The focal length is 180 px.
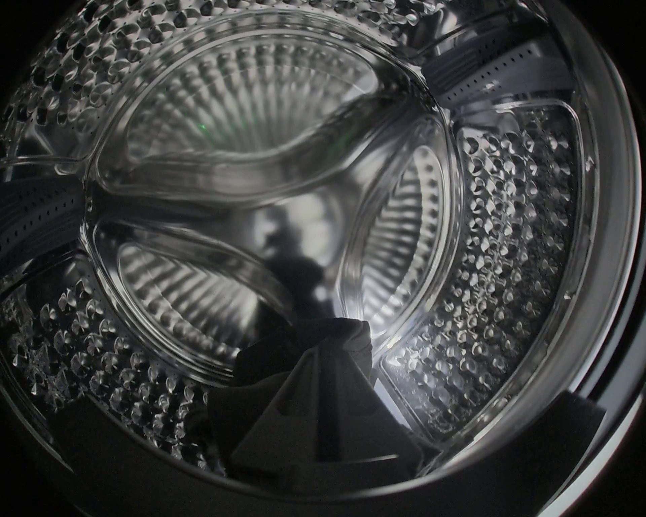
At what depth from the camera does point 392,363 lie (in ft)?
0.870

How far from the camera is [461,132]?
174 mm

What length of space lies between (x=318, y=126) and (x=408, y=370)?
14.14 inches

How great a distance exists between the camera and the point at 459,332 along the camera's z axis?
20.1 cm

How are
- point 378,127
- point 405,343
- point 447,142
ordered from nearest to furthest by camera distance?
point 378,127 → point 447,142 → point 405,343

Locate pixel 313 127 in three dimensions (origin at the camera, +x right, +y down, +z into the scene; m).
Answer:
(-0.009, -0.123, 0.141)

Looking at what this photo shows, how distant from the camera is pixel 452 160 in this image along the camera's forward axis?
20.5 cm

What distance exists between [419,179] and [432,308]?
0.212 metres

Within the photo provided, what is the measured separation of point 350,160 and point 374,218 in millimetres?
69

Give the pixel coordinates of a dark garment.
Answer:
[270,363]

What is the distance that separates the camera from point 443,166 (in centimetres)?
21.4

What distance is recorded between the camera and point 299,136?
0.461ft

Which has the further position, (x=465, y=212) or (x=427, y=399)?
(x=465, y=212)

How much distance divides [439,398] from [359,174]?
1.013ft

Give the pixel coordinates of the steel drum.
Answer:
(512, 222)

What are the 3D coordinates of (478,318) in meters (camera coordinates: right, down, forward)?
(0.217, 0.086, 0.184)

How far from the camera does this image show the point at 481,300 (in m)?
0.188

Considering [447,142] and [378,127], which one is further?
[447,142]

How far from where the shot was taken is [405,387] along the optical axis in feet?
0.706
